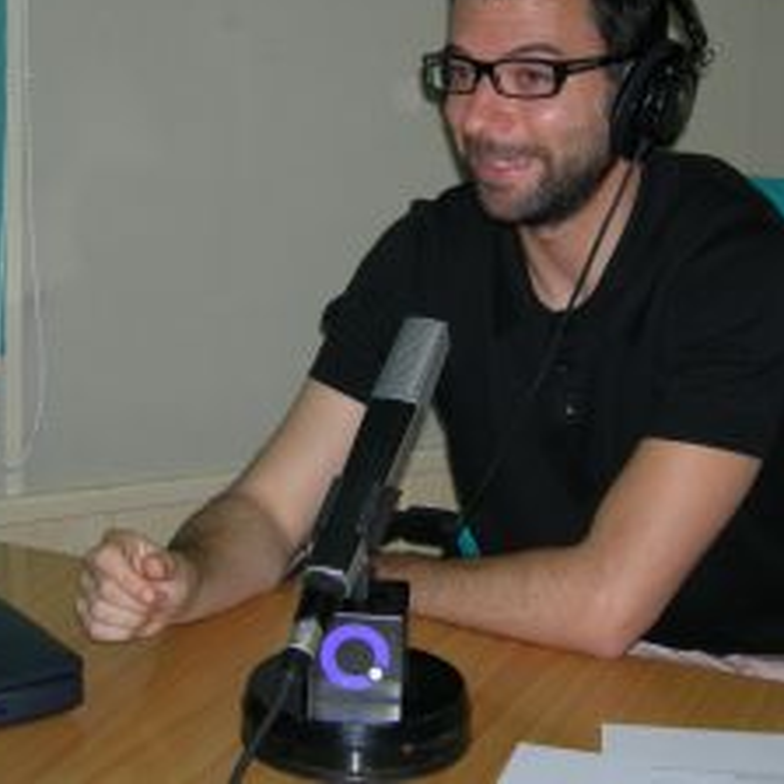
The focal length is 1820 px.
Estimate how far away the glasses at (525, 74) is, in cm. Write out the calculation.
Endpoints: (423, 57), (630, 60)
Real span ~ 16.8 cm
Span in the image = sqrt((630 - 423)**2 + (60 - 57)**2) = 207 px
Distance from the camera = focal length * real span / span in the image = 1820 * 16.8 / 207 = 147.7 cm
